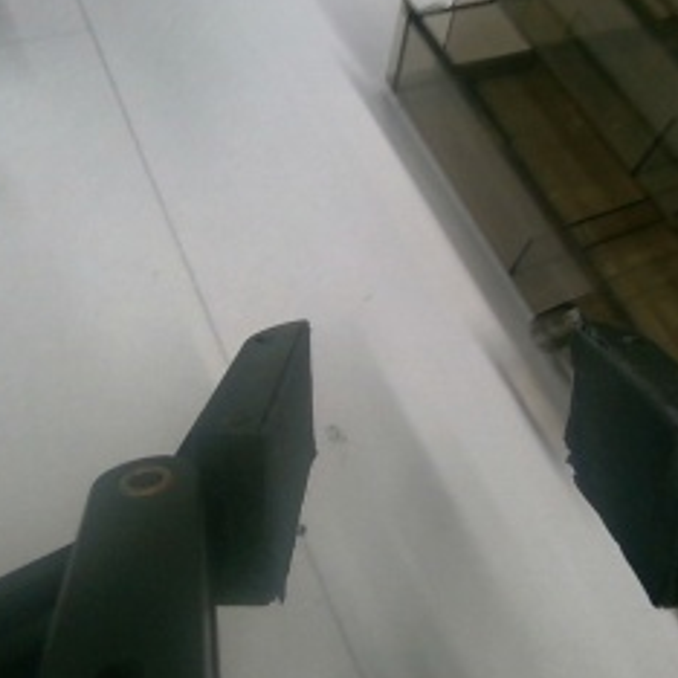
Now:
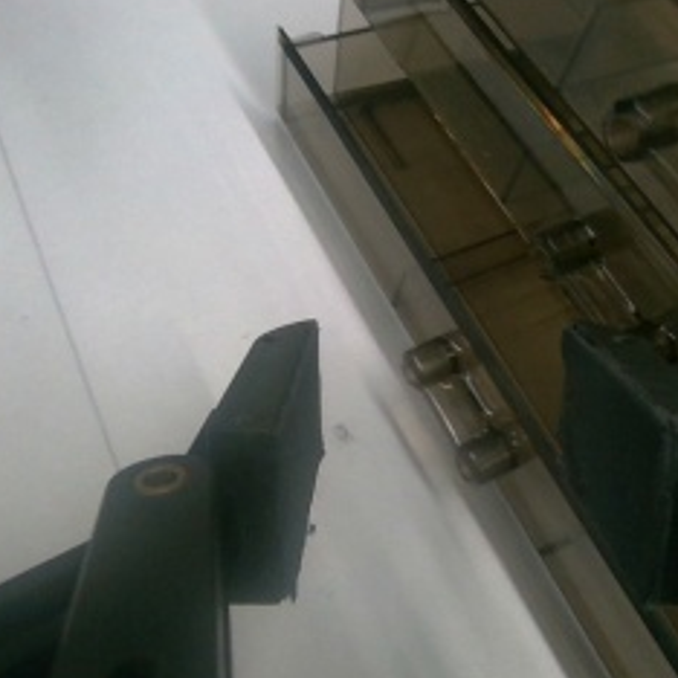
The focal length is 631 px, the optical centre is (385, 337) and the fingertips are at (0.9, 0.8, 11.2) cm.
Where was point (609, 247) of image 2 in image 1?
out of view
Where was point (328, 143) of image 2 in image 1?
[445, 112]
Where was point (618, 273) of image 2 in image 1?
out of view
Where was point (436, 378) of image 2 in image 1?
[562, 342]
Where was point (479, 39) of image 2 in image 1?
[630, 7]
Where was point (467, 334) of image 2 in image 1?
[607, 296]
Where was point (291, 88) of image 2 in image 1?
[408, 58]
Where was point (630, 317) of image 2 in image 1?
out of view
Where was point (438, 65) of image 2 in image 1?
[563, 37]
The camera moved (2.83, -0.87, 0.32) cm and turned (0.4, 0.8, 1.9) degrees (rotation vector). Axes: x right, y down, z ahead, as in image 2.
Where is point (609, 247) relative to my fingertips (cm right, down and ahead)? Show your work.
In image 1: out of view, so can't triangulate
Depth by eye ≈ 11.8 cm
Right of the camera = (x − centre x) × depth ÷ focal length = (609 − 385) × 11.8 ÷ 631 = 4.2 cm
Down from the camera = (y − centre y) × depth ÷ focal length = (247 − 337) × 11.8 ÷ 631 = -1.7 cm
Offset = (right, down, depth) − fingertips = (4.2, -1.7, 11.8) − (0.9, 0.8, 11.2) = (3.3, -2.5, 0.6) cm
Between the fingers? no
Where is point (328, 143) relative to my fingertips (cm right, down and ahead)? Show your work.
In image 1: (445, 112)
Lens distortion: small
Corrected for the turn = (445, 112) rotated by (-0.4, -0.8, -1.9) degrees = (429, 115)
Disparity in x = 429 − 328 = 101 px
Pixels from centre = 429 − 385 = 44 px
Depth = (focal length × move right − pixels from centre × move ahead) ÷ disparity = (631 × 2.83 − 44 × 0.32) ÷ 101 = (1785.73 − 14.08) ÷ 101 = 1771.65 ÷ 101 = 17.5 cm
Right of the camera = (x − centre x) × depth ÷ focal length = (328 − 385) × 17.5 ÷ 631 = -1.6 cm
Down from the camera = (y − centre y) × depth ÷ focal length = (143 − 337) × 17.5 ÷ 631 = -5.4 cm
Offset = (right, down, depth) − fingertips = (-1.6, -5.4, 17.5) − (0.9, 0.8, 11.2) = (-2.5, -6.2, 6.3) cm
Between the fingers? no
